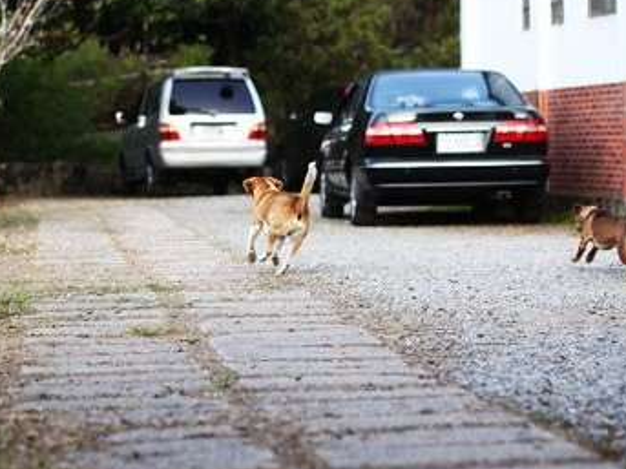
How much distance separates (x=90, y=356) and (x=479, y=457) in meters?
2.63

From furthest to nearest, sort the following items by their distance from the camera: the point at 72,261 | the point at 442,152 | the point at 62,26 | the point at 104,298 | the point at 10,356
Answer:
1. the point at 62,26
2. the point at 442,152
3. the point at 72,261
4. the point at 104,298
5. the point at 10,356

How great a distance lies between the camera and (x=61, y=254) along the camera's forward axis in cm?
1284

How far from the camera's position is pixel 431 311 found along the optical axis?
8808 millimetres

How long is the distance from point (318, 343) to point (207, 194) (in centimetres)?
1984

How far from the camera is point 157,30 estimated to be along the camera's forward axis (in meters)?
27.1

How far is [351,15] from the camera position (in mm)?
30219

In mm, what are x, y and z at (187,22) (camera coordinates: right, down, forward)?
(-2302, -3876, 28592)

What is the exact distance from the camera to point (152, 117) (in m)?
24.1

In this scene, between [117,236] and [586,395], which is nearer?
[586,395]

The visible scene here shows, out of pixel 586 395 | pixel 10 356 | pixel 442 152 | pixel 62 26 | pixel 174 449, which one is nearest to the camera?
pixel 174 449

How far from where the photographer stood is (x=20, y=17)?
22.1 m

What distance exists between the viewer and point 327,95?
21.9m

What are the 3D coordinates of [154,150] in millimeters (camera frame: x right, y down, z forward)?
(-2424, -1281, 23883)

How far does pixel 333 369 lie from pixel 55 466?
1985 millimetres

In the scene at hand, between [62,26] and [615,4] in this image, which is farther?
[62,26]

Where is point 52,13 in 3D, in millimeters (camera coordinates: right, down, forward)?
(-3941, -3337, 23502)

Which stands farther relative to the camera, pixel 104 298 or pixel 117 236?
pixel 117 236

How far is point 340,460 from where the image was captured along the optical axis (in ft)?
16.0

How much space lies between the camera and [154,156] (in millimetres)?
23948

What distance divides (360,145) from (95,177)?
13.2 metres

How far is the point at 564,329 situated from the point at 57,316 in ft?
8.97

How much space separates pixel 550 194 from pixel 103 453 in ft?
42.7
